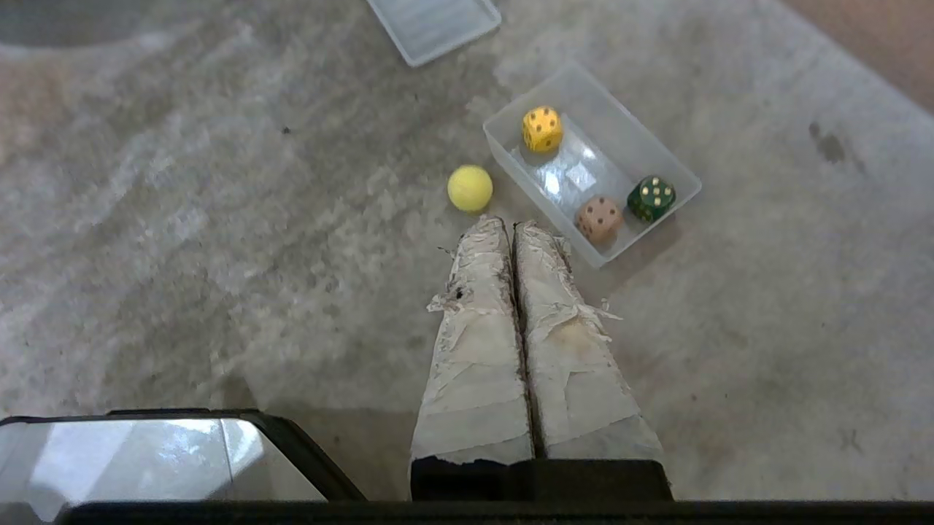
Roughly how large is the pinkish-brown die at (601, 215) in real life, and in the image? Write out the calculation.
Real size ≈ 6.1 cm
Edge pixels: (583, 234), (615, 203)
Apparent size = √((615 − 583)² + (234 − 203)²) = 45 px
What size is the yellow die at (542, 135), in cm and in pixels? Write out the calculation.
Real size ≈ 6.6 cm
Edge pixels: (537, 108), (546, 152)
Apparent size = √((546 − 537)² + (152 − 108)²) = 45 px
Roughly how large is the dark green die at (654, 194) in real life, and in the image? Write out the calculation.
Real size ≈ 6.2 cm
Edge pixels: (635, 214), (667, 182)
Apparent size = √((667 − 635)² + (214 − 182)²) = 45 px
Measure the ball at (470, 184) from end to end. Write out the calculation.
Real size ≈ 6.7 cm
Edge pixels: (466, 211), (473, 165)
Apparent size = √((473 − 466)² + (211 − 165)²) = 47 px
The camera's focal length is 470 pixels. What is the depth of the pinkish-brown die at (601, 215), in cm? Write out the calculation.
Distance = focal length × real size ÷ apparent size = 470 × 6.1 ÷ 45 = 63.7 cm
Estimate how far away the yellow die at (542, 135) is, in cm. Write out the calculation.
Distance = focal length × real size ÷ apparent size = 470 × 6.6 ÷ 45 = 68.9 cm
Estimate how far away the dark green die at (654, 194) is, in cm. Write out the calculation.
Distance = focal length × real size ÷ apparent size = 470 × 6.2 ÷ 45 = 64.8 cm
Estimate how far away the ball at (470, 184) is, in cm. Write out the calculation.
Distance = focal length × real size ÷ apparent size = 470 × 6.7 ÷ 47 = 67.0 cm
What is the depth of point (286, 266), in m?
0.714
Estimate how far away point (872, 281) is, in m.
0.655
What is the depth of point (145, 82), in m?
0.836
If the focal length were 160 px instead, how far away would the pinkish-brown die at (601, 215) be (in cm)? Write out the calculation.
Distance = focal length × real size ÷ apparent size = 160 × 6.1 ÷ 45 = 21.7 cm
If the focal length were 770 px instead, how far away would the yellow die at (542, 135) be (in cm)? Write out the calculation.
Distance = focal length × real size ÷ apparent size = 770 × 6.6 ÷ 45 = 112.9 cm
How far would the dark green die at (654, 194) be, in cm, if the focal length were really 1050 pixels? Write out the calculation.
Distance = focal length × real size ÷ apparent size = 1050 × 6.2 ÷ 45 = 144.7 cm
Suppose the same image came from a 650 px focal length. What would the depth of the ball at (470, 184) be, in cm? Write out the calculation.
Distance = focal length × real size ÷ apparent size = 650 × 6.7 ÷ 47 = 92.7 cm
